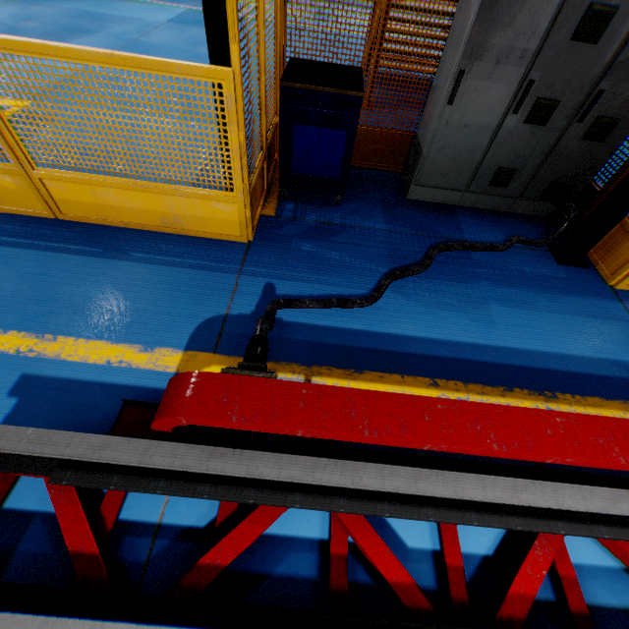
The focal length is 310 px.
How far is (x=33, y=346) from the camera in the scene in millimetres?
2385

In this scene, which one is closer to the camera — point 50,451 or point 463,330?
point 50,451

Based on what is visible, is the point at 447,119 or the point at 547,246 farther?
the point at 547,246

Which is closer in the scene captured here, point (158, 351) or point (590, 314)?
point (158, 351)

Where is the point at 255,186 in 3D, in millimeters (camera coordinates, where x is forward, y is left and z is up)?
(3180, 601, 1297)

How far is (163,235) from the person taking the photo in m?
3.29

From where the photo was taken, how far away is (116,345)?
2.46 meters

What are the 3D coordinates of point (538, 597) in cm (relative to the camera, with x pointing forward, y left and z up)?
(176, -125, -158)

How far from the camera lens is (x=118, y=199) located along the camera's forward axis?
10.1 ft

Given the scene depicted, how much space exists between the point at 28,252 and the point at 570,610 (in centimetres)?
479

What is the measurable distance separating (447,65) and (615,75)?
1.56m

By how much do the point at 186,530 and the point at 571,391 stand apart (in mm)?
3027

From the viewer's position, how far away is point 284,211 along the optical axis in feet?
12.3

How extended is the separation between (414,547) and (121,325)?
2613 mm

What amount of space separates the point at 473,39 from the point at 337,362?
320cm

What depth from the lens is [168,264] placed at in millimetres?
3039

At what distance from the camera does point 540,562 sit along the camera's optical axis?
1.71 metres

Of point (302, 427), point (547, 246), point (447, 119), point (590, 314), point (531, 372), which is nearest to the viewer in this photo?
point (302, 427)

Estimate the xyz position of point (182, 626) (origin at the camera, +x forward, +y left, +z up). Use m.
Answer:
(1.28, 0.54, -1.27)

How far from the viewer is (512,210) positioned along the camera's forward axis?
13.8 feet

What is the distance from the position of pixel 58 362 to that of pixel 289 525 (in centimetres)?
202

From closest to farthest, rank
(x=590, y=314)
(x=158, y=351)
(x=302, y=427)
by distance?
(x=302, y=427) → (x=158, y=351) → (x=590, y=314)

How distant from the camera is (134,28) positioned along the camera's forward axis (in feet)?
25.8
